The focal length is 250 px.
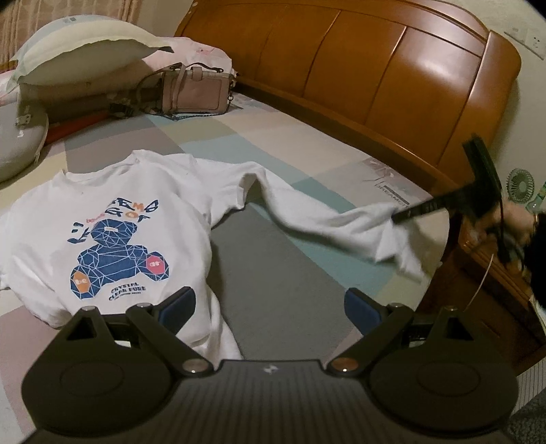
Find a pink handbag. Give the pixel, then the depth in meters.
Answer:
[198, 91], 0.640 meters

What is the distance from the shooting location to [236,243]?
32.7 centimetres

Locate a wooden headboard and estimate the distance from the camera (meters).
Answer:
(392, 79), 0.592 meters

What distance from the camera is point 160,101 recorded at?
62.3 cm

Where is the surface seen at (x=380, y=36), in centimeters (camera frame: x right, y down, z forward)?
(34.6, -61.2, 57.2)

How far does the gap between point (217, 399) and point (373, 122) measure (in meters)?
0.79

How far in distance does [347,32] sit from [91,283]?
94.0cm

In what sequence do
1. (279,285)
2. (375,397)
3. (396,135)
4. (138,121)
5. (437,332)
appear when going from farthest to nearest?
(396,135) → (138,121) → (279,285) → (437,332) → (375,397)

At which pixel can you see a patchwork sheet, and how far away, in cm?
[273, 266], 31.1 cm

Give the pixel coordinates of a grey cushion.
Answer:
(20, 140)

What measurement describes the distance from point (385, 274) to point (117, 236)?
0.35 m

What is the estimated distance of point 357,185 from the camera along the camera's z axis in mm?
519

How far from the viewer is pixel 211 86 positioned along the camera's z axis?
0.65 metres

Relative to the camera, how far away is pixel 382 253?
1.173ft

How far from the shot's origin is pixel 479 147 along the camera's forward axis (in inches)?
8.82

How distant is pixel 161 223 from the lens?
255 mm

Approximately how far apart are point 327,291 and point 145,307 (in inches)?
9.65

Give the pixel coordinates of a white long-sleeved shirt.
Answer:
(113, 219)

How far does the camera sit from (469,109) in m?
0.47

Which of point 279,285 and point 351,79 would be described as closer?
point 279,285

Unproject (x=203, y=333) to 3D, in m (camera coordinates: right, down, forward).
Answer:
(-0.053, 0.081, 0.183)
